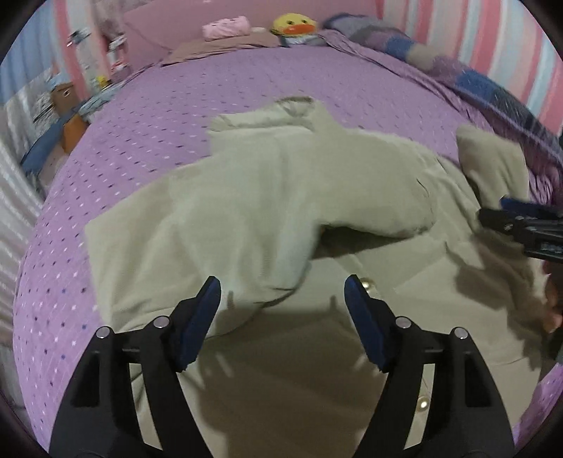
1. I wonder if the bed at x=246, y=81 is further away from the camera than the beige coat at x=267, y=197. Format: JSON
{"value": true}
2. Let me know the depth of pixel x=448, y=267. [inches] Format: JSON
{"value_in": 7.5}
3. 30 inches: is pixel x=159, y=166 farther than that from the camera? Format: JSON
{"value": false}
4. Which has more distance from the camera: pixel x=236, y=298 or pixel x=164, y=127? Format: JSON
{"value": "pixel x=164, y=127"}
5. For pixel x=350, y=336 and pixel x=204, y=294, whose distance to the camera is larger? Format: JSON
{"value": "pixel x=350, y=336"}
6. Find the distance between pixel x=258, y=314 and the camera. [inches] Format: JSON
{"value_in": 6.8}
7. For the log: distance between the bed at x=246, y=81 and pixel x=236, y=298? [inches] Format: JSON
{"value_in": 25.3}
